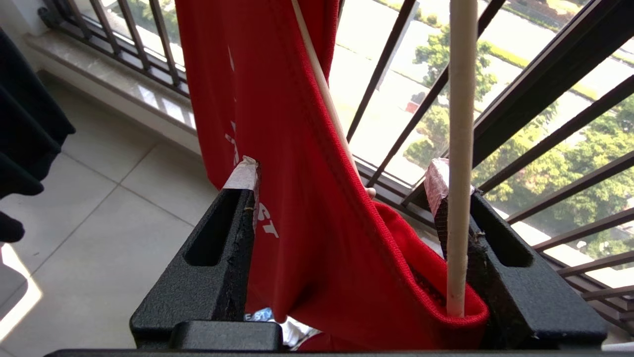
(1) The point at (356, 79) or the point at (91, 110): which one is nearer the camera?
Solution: point at (356, 79)
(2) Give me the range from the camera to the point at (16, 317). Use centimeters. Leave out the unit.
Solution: 101
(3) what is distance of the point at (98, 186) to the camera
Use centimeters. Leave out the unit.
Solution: 126
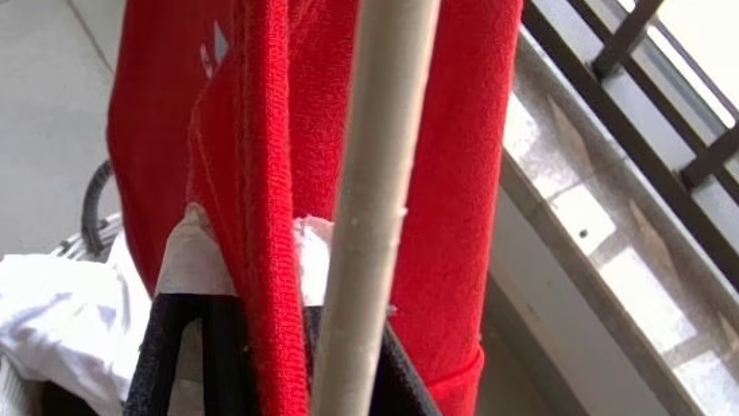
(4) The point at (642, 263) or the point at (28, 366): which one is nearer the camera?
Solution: point at (28, 366)
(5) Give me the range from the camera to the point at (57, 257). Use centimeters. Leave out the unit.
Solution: 71
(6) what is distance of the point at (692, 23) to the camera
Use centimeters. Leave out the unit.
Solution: 87
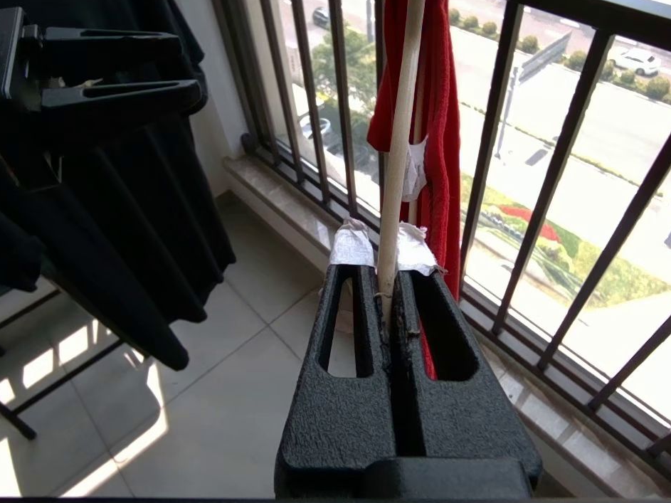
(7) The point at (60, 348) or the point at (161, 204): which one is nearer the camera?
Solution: point at (161, 204)
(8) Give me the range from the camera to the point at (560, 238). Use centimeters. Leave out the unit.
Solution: 83
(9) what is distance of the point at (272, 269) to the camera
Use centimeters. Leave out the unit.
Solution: 173
